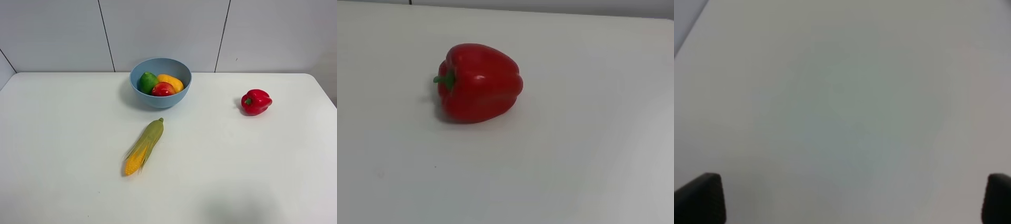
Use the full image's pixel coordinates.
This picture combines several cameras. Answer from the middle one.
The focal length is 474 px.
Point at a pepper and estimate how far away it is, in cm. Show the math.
Pixel: (478, 84)
Edges: (437, 92), (518, 70)
Span in pixels = √((518 - 437)² + (92 - 70)²) = 84 px
Real span ≈ 9.3 cm
Distance = focal length × real span / span in pixels = 474 × 9.3 / 84 = 52.5 cm
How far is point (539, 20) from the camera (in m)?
0.674
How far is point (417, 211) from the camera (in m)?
0.457
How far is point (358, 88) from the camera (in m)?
0.566
